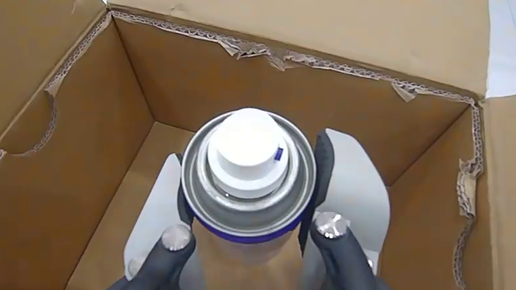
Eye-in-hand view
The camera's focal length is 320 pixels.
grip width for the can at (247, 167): 4.2 centimetres
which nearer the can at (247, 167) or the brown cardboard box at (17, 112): the can
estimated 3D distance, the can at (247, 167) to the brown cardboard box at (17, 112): 20.5 centimetres
